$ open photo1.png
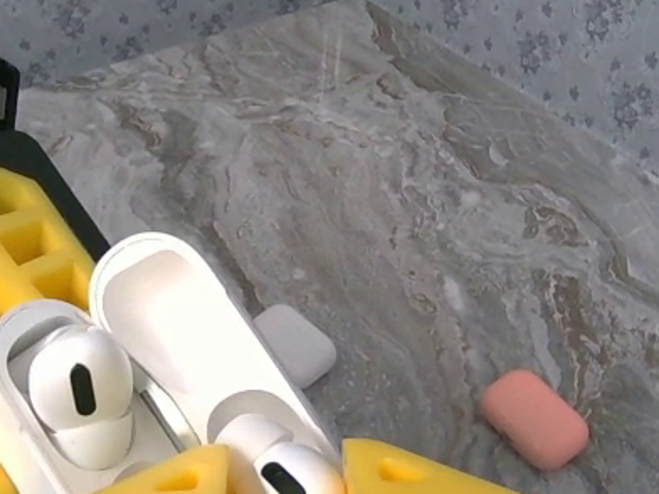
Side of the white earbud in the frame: left.
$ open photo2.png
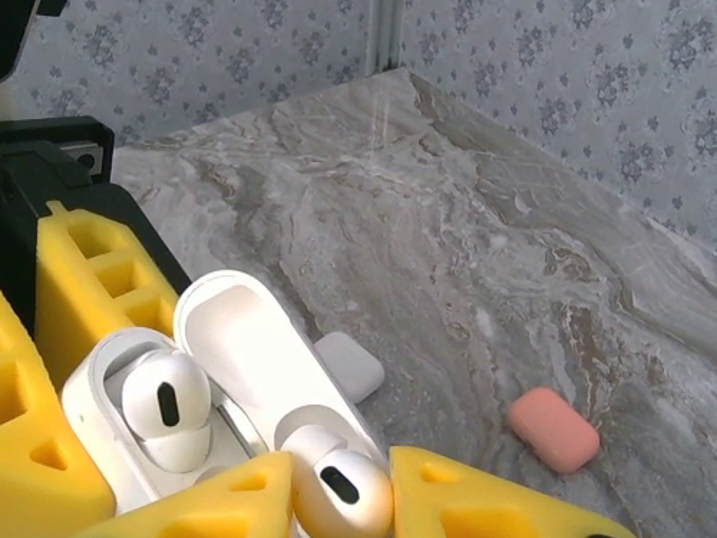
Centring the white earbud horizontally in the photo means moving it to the right.
